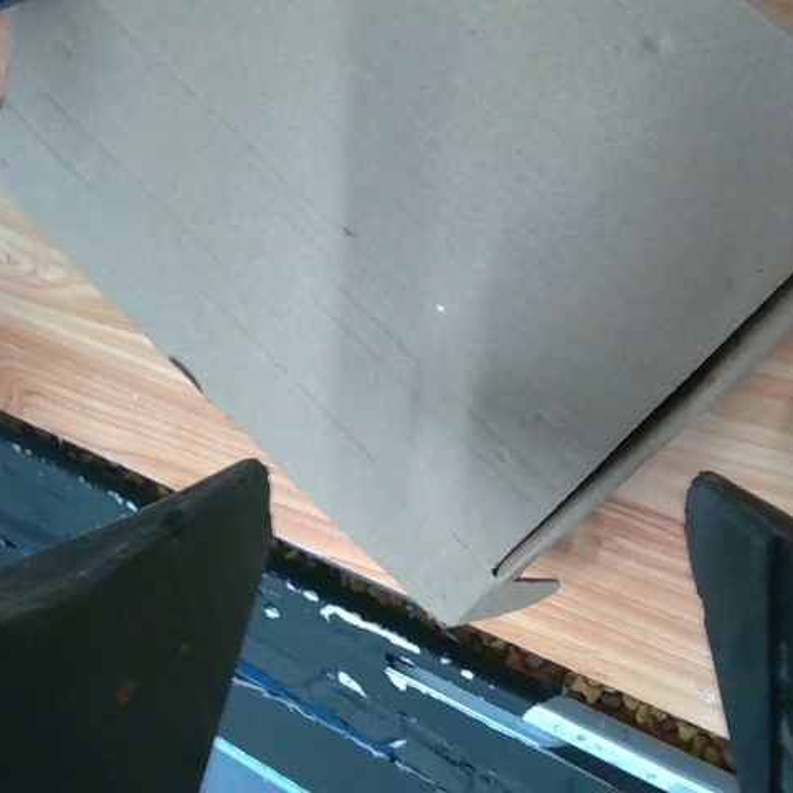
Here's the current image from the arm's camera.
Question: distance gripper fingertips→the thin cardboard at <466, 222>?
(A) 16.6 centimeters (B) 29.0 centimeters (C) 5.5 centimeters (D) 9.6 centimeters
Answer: (C)

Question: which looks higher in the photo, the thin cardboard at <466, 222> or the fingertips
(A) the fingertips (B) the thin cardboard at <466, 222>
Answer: (B)

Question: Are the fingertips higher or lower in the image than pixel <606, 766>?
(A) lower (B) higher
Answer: (B)

